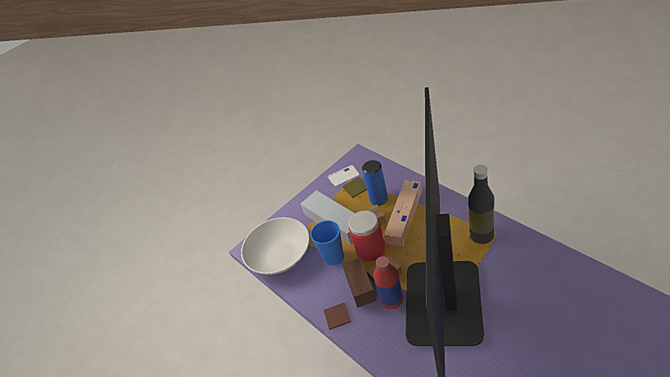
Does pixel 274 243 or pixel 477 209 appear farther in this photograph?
pixel 274 243

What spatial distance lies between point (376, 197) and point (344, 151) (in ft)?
4.101

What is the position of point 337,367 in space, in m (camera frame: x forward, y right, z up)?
(1.810, 0.009, -0.639)

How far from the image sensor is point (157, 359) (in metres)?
2.001

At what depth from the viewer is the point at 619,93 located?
2.484 meters

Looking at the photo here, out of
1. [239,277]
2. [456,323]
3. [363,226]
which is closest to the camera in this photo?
[456,323]

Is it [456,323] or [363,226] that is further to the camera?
[363,226]

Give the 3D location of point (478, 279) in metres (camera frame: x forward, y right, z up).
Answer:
(1.182, 0.338, -0.213)

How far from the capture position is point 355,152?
5.286 ft

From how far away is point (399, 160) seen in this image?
2.494 meters

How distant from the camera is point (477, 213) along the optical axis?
1185mm

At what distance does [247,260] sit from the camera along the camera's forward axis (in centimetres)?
134.6

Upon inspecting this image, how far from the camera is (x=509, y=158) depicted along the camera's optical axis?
2.340 m

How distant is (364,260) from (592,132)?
1599mm

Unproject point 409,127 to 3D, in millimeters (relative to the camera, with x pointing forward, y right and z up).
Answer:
(2652, 392, 321)

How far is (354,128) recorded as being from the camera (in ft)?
8.997

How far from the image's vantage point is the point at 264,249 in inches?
55.21

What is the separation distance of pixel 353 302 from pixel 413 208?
31.1 centimetres

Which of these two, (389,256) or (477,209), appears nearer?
(477,209)

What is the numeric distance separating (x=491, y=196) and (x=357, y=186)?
17.46 inches

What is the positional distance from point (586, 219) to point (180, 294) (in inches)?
67.70

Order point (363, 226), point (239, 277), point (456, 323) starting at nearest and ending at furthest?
1. point (456, 323)
2. point (363, 226)
3. point (239, 277)

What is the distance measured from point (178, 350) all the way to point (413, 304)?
1211 millimetres
